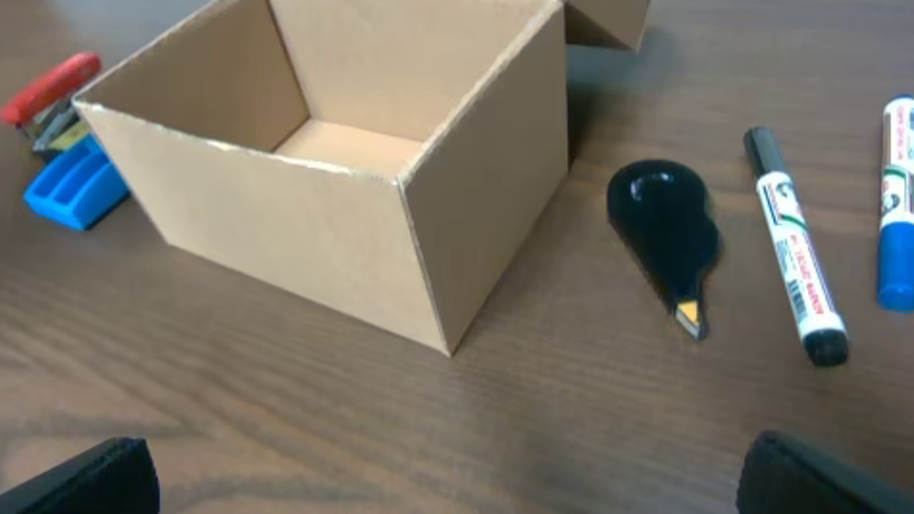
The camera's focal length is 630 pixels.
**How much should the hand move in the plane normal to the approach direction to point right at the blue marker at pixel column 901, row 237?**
Right by 19.2 centimeters and down by 3.0 centimeters

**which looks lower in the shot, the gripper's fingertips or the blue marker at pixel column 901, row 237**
The gripper's fingertips

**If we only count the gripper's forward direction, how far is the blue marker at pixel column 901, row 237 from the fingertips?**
16.8 centimeters

